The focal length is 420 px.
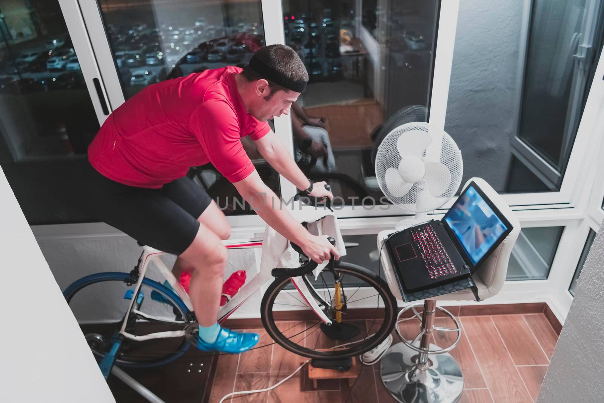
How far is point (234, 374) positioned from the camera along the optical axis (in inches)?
82.1

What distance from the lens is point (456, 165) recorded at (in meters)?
1.56

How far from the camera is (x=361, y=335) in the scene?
221 centimetres

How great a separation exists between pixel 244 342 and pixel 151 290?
626 millimetres

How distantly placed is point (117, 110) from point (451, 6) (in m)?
1.29

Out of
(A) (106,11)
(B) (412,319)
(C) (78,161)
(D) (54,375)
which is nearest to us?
(D) (54,375)

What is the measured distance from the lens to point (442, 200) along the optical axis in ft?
5.36

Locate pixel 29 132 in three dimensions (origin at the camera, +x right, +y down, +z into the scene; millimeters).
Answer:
(-1226, -311, 1877)

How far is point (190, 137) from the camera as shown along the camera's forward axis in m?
1.38

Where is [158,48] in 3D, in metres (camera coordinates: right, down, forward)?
(-0.60, -0.64, 1.75)

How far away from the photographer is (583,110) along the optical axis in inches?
72.9

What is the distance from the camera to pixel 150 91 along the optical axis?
1396mm

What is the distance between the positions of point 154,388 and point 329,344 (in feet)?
2.94

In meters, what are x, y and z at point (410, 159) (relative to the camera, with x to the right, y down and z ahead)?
(0.40, -0.15, 1.54)

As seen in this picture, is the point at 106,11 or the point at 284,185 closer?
the point at 106,11

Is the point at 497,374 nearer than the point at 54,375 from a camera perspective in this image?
No

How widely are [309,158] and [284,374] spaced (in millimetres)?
1073

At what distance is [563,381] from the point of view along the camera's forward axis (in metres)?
1.00

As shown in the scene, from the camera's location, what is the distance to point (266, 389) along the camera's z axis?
6.55 feet

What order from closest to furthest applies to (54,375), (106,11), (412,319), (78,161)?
(54,375) < (106,11) < (78,161) < (412,319)

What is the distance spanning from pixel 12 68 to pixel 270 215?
132 cm

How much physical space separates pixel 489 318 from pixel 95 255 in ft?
6.91

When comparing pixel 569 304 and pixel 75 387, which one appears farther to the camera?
pixel 569 304
